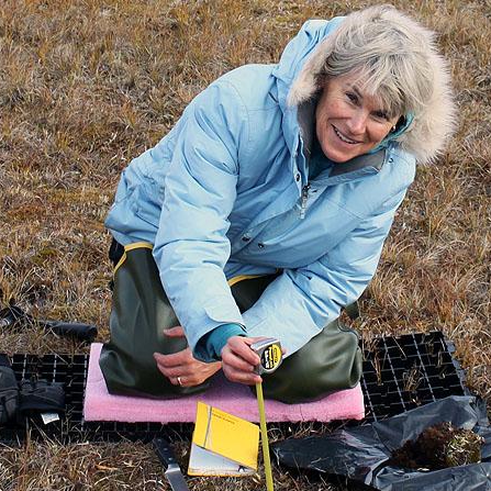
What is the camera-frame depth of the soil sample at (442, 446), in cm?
302.1
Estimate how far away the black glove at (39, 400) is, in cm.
319.1
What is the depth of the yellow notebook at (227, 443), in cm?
303.3
